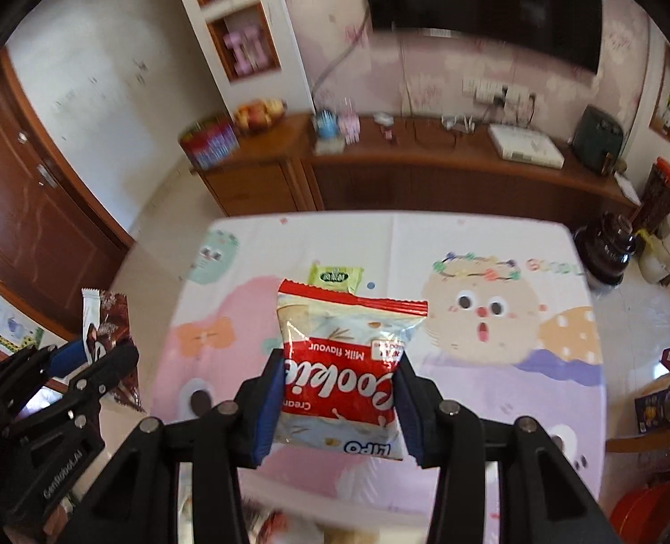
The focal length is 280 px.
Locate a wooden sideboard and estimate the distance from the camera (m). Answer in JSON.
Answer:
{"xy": [426, 173], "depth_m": 1.035}

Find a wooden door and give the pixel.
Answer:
(36,200)

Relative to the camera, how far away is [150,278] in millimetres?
1438

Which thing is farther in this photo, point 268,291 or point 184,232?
point 184,232

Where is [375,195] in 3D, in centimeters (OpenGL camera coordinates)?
(18.3, 35.3, -121.6)

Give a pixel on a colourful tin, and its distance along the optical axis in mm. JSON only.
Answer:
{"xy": [209, 144], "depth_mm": 934}

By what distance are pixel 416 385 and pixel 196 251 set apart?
1.617 metres

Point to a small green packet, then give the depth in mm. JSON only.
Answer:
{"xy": [335, 275], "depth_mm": 367}

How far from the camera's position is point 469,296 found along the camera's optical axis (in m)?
0.329

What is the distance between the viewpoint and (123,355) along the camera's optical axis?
11.7 centimetres

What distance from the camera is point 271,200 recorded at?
118.6 centimetres

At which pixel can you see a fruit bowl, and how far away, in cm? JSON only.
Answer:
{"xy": [260, 112], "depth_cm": 102.2}

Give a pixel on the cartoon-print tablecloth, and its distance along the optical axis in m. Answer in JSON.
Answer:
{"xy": [493, 379], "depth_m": 0.265}

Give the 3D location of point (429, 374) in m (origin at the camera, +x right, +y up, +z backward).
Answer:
(0.109, -0.117, -0.288)

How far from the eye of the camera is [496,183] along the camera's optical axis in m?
0.968

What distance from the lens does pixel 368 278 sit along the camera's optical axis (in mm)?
374

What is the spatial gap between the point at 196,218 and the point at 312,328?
181.9 centimetres

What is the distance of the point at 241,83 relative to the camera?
105.9 centimetres

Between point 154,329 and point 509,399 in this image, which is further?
point 154,329

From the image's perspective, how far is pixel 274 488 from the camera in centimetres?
23.7

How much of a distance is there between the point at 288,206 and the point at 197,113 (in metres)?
1.968

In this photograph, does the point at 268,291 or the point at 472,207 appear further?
the point at 472,207

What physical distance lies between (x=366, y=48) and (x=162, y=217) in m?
1.776
